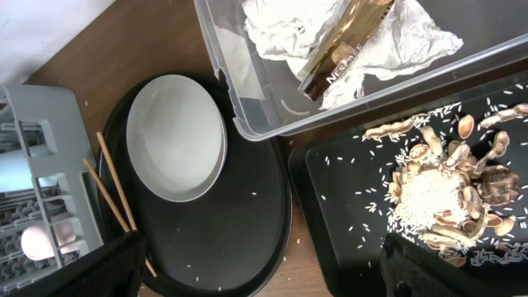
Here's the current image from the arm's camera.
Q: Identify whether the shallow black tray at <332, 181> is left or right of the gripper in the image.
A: right
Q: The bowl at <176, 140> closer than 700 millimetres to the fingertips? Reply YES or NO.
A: YES.
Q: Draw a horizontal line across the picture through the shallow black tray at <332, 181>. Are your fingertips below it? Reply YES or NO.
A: YES.
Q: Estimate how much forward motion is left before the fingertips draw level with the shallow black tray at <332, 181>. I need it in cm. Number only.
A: 21
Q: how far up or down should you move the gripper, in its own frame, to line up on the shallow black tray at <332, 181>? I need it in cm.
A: 10 down
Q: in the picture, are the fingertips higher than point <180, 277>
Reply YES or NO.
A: YES.
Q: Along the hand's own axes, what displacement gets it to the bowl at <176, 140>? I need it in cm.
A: 13 left; 9 down; 31 forward
